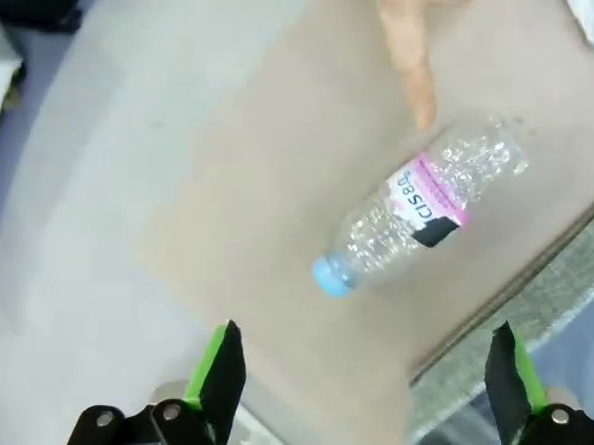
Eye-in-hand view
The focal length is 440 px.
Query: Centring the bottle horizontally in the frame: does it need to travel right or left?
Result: left
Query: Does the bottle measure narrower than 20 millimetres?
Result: No
